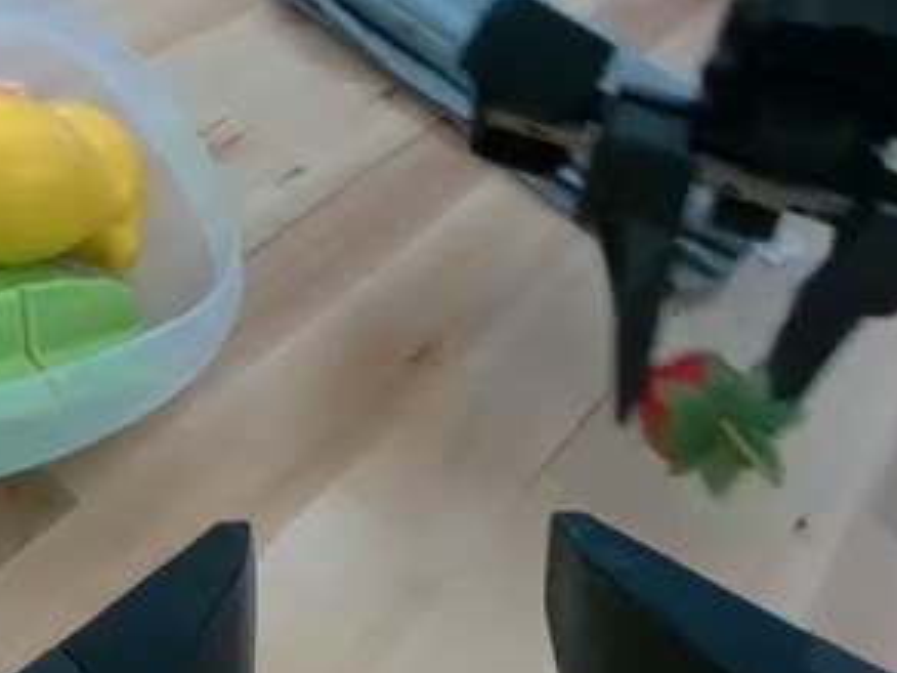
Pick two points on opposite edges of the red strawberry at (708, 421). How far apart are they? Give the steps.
True size: about 3.8 cm
Edges: (644, 397), (776, 447)
Size in pixels = sqrt((776 - 644)^2 + (447 - 397)^2) = 141 px
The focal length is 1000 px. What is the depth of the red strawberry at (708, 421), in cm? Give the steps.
Depth = focal length * true size / size in pixels = 1000 * 3.8 / 141 = 27.0 cm
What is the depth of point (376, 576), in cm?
27.6
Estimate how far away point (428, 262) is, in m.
0.36
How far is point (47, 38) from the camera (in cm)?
31.8
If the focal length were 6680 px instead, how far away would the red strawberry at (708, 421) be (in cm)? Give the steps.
Depth = focal length * true size / size in pixels = 6680 * 3.8 / 141 = 180.0 cm
